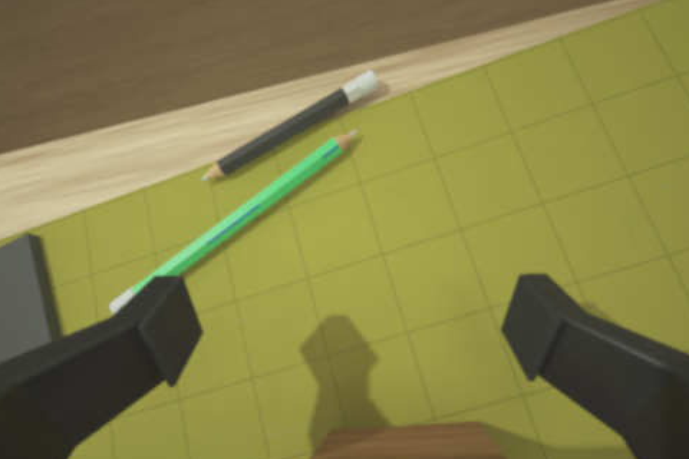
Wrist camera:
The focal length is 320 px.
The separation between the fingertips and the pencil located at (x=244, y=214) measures 8 centimetres.
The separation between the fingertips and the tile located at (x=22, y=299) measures 18 centimetres.
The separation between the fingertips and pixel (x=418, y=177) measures 8 centimetres.
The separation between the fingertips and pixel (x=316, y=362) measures 5 centimetres.
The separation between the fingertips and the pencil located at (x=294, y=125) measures 10 centimetres.
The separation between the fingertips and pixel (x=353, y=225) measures 6 centimetres.
